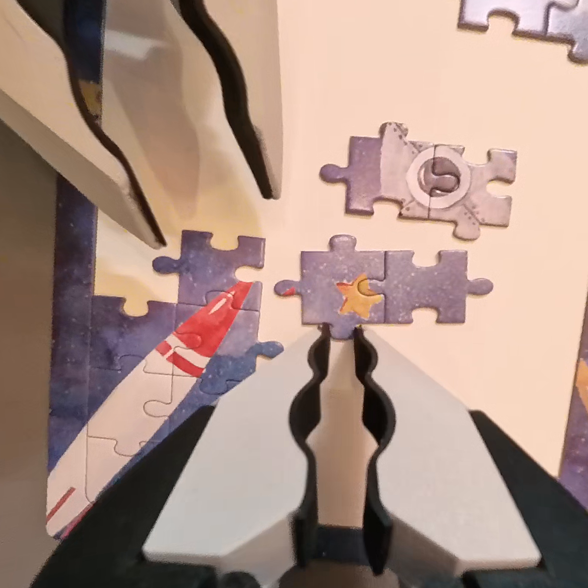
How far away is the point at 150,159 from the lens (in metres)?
0.167

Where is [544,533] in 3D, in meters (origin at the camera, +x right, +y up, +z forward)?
(0.041, -0.040, 0.056)

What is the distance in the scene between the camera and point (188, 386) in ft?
0.521

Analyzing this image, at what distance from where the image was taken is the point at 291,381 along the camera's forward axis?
101 millimetres

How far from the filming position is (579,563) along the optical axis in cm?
5.1

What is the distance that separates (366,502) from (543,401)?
111mm

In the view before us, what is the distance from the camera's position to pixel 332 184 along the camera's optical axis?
0.161m

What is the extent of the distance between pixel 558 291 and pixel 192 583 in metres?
0.157

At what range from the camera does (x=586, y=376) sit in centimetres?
14.3

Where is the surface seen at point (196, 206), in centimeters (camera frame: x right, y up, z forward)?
(-3.4, 2.9, 16.4)

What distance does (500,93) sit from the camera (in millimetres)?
157

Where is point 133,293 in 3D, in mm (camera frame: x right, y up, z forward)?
(-59, -3, 164)

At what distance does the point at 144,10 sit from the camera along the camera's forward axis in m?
0.172

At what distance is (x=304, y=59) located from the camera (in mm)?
165

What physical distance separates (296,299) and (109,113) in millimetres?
94
